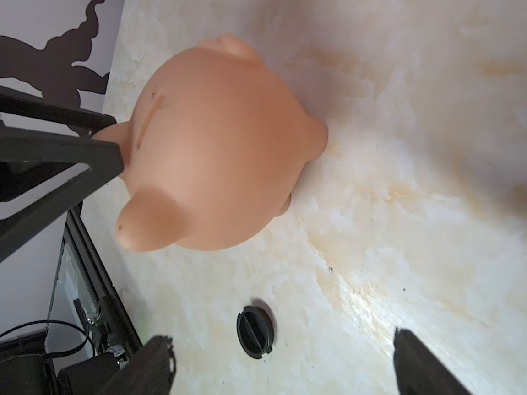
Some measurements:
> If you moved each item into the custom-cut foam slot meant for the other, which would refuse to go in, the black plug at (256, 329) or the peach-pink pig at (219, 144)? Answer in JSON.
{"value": "the peach-pink pig"}
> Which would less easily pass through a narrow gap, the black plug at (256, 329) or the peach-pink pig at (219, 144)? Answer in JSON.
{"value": "the peach-pink pig"}
